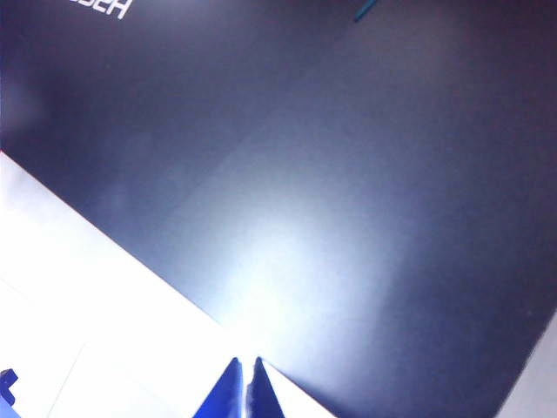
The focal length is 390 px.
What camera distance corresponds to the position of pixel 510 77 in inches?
3.93

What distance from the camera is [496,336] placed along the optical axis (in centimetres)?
8.7

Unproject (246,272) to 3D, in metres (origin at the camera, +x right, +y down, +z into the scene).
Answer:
(-0.011, 0.018, 0.113)

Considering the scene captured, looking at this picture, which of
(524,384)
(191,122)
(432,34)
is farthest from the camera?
(191,122)

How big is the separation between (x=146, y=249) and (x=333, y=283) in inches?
2.48

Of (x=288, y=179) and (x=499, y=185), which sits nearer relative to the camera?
(x=499, y=185)

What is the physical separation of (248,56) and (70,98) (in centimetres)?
7.9

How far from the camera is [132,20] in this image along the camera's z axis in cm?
15.6

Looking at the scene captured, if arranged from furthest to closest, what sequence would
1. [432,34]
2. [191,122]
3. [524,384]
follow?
[191,122] → [432,34] → [524,384]

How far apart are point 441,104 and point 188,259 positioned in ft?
0.277

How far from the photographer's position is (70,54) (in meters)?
0.166

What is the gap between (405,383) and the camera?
92 mm

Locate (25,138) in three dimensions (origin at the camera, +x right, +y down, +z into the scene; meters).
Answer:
(-0.106, -0.028, 0.164)

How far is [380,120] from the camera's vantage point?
0.359 feet

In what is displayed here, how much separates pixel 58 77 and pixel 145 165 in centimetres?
6.7

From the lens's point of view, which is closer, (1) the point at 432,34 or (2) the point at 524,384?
(2) the point at 524,384

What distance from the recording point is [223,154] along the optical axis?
12.6cm

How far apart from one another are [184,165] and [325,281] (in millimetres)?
61

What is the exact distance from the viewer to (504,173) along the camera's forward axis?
0.312 feet

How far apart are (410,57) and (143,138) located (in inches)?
3.60

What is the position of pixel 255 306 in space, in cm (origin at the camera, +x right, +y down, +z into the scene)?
(-0.8, 2.7, 11.0)

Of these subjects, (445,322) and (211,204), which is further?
(211,204)

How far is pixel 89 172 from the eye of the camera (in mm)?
146
